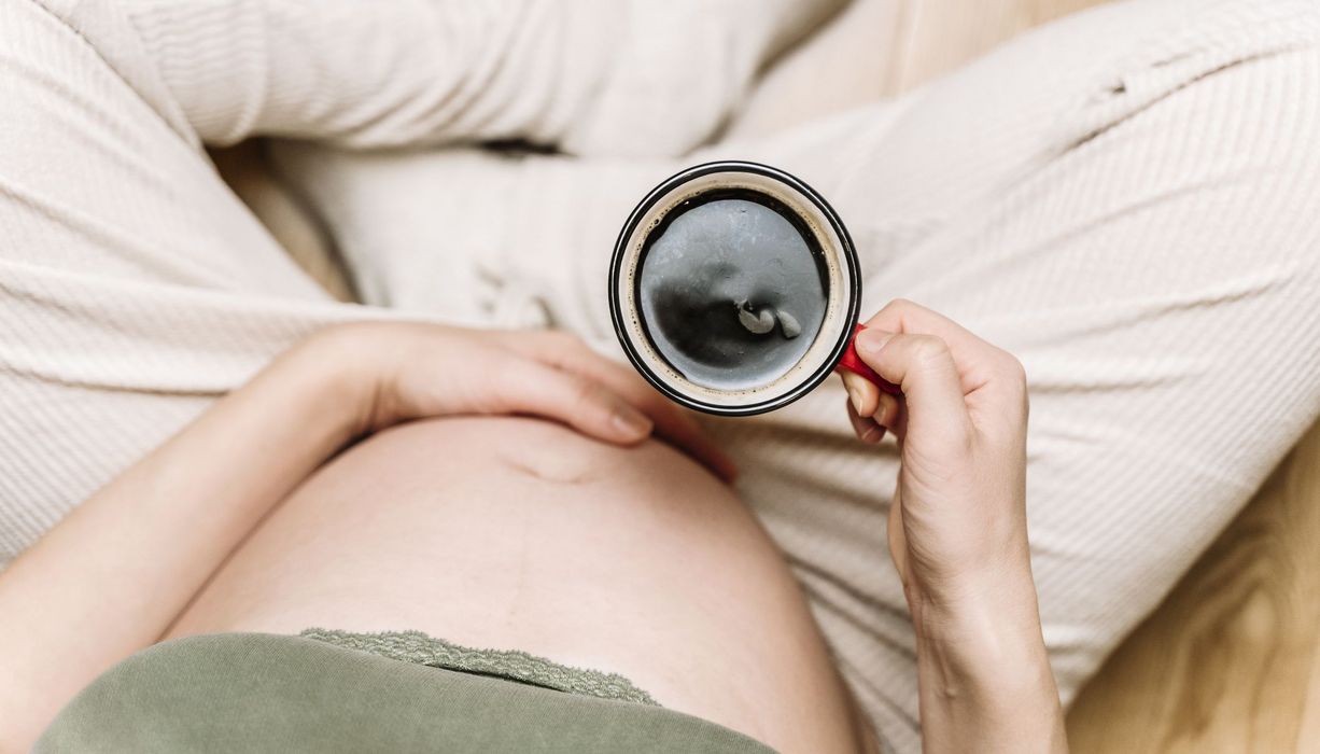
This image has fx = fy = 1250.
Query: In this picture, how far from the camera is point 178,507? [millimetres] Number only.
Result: 531
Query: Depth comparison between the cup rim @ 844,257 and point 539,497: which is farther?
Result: point 539,497
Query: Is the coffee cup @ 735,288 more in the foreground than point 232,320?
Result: Yes.
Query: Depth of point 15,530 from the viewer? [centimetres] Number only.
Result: 57.2
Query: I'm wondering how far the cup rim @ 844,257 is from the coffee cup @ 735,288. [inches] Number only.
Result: 1.5
